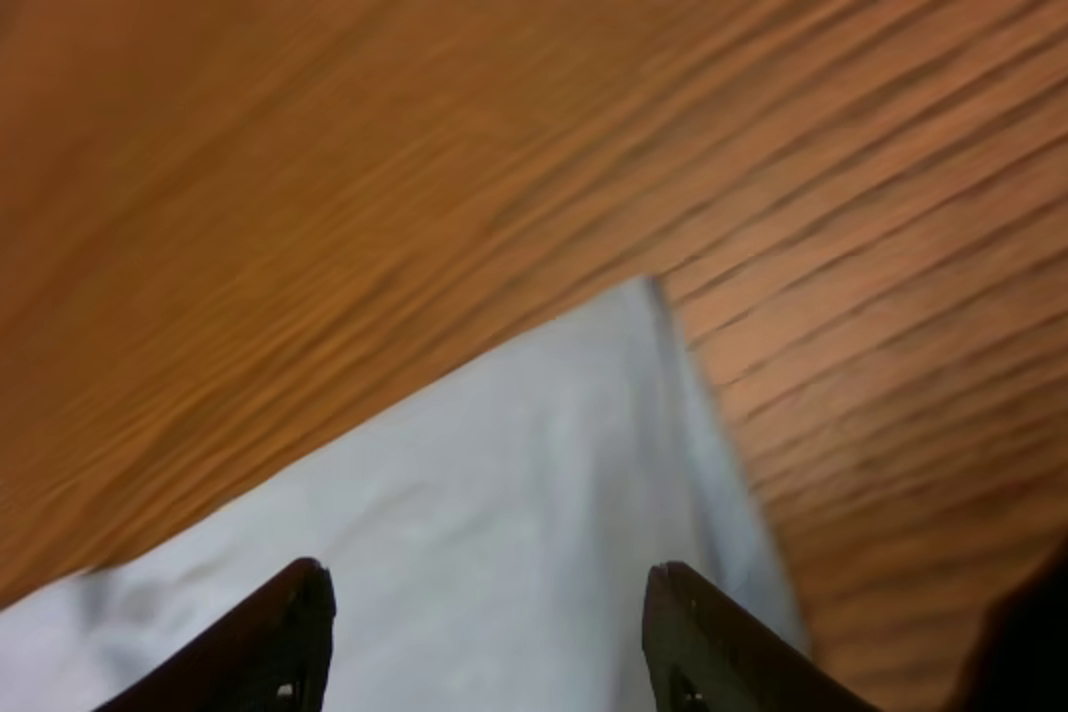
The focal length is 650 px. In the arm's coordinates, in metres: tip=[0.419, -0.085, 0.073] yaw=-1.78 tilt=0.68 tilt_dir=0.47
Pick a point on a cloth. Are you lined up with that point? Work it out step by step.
Cloth: pixel (489, 513)
Spot straight below the gripper: (627, 519)
Error right in the image ≈ -0.041 m
Error up in the image ≈ -0.001 m
Image right, in the arm's axes = (cos(yaw), sin(yaw)) = (cos(-1.78), sin(-1.78)) = (-0.208, -0.978)
Image up, in the arm's axes = (-sin(yaw), cos(yaw)) = (0.978, -0.208)
Move = error right × image right + error up × image up = -0.041 × (-0.208, -0.978) + (-0.001) × (0.978, -0.208) = (0.008, 0.040) m
Target = tip + move = (0.419, -0.085) + (0.008, 0.040) = (0.427, -0.045) m
Length of the move = √(0.008² + 0.040²) = 0.041 m
Lined up (within 0.02 m)? 0.041 ≥ 0.02, so no
